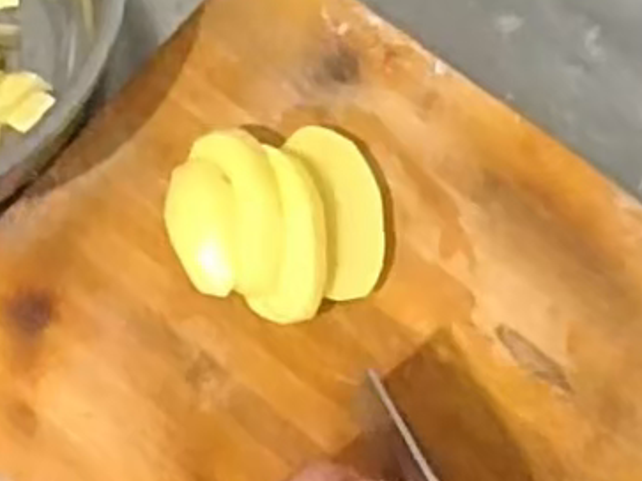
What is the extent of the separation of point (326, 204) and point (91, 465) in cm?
17.3

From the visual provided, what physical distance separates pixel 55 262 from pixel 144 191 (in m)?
0.06

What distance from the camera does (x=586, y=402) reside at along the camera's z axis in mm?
574

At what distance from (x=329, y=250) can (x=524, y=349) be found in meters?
0.11

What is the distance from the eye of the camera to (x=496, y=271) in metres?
0.59

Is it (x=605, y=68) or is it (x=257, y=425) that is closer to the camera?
(x=257, y=425)

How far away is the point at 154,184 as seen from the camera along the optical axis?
59.7 cm

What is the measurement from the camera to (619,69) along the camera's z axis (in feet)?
2.11

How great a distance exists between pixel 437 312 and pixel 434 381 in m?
0.04

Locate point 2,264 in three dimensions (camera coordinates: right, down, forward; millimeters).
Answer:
(-163, 12, 589)

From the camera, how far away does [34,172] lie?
0.61 meters

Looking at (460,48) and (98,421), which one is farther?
(460,48)

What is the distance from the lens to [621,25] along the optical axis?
2.130 feet

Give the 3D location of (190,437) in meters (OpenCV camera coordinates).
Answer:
(-0.064, 0.097, 0.564)

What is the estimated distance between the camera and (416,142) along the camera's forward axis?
0.61 meters

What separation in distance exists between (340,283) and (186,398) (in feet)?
0.31

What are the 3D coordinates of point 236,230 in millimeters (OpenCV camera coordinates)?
(-42, -5, 568)

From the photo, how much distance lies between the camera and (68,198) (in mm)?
599

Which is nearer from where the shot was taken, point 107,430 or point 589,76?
point 107,430

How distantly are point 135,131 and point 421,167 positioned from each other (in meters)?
0.15

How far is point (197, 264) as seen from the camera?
57.6 centimetres
